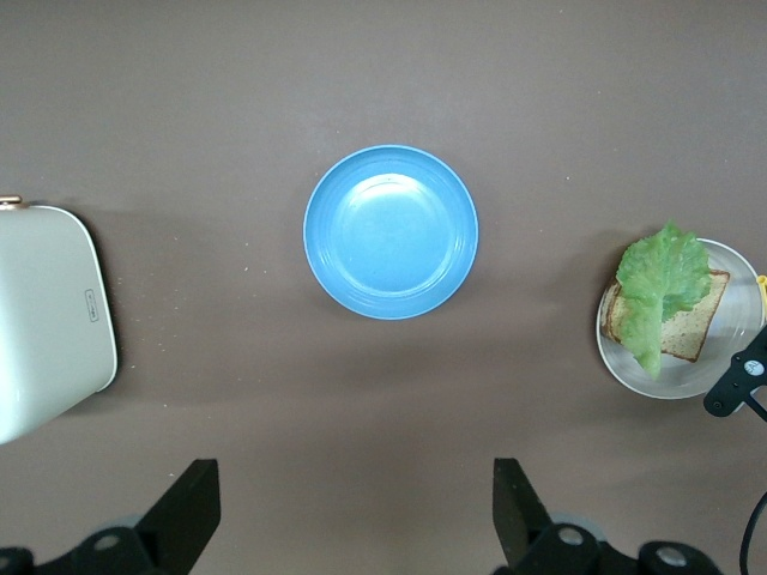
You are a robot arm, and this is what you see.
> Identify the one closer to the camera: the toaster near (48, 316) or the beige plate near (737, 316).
the toaster
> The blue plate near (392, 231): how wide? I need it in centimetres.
about 19.9 centimetres
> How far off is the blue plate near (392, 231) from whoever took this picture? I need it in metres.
about 0.544 metres
